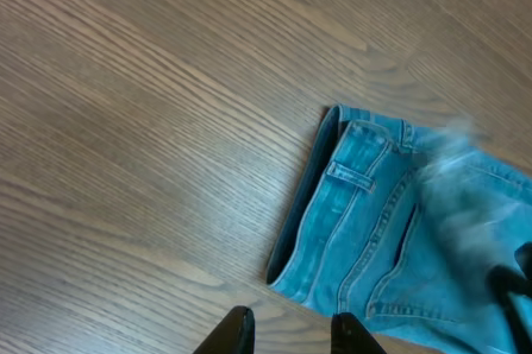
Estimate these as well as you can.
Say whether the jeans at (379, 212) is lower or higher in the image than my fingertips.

The jeans at (379, 212) is higher in the image.

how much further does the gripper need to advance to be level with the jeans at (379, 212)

Something like 10.5 inches.

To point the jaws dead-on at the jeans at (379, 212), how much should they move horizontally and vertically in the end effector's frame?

Move the gripper 3.3 inches to the right and 4.6 inches down.

